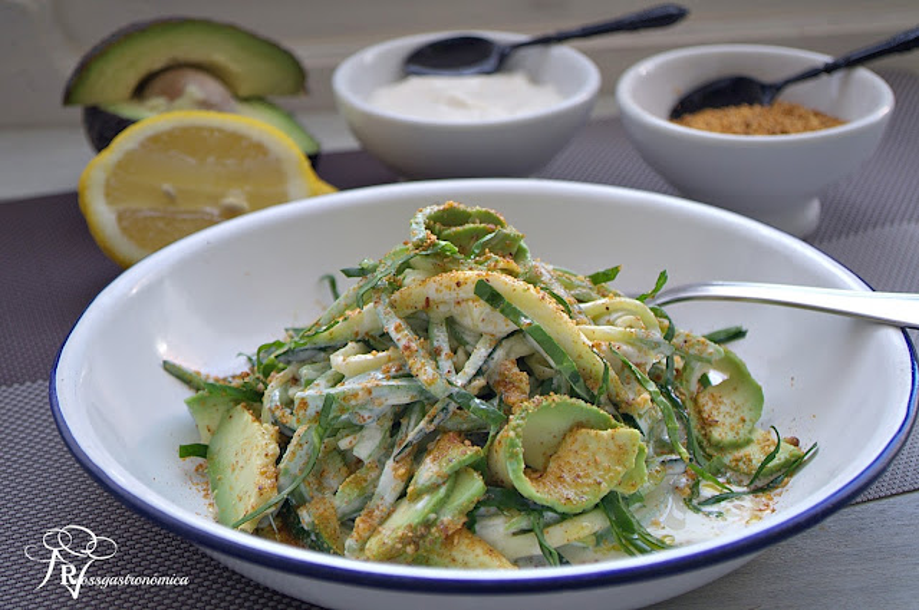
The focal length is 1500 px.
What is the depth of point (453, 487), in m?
0.378
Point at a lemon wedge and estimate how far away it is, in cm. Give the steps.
Position in the image: (187, 180)
Opposite edges: (81, 205), (299, 151)
Apparent size = sqrt((299 - 81)^2 + (205 - 151)^2) = 225 px
True size ≈ 7.7 cm
Depth = focal length * true size / apparent size = 1500 * 7.7 / 225 = 51.3 cm
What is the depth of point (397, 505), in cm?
38.0
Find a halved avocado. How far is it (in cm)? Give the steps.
Position in the image: (184, 78)
Opposite edges: (72, 78), (305, 78)
Apparent size = 305 - 72 = 233 px
True size ≈ 8.9 cm
Depth = focal length * true size / apparent size = 1500 * 8.9 / 233 = 57.3 cm
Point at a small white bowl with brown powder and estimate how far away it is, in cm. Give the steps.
Position in the image: (754, 137)
Opposite edges: (622, 116), (878, 142)
Apparent size = sqrt((878 - 622)^2 + (142 - 116)^2) = 257 px
True size ≈ 9.1 cm
Depth = focal length * true size / apparent size = 1500 * 9.1 / 257 = 53.1 cm
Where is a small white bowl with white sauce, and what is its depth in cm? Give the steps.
Position in the image: (467, 109)
Opposite edges: (341, 112), (593, 104)
Apparent size = sqrt((593 - 341)^2 + (112 - 104)^2) = 252 px
True size ≈ 9.4 cm
Depth = focal length * true size / apparent size = 1500 * 9.4 / 252 = 56.0 cm
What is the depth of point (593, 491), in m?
0.374
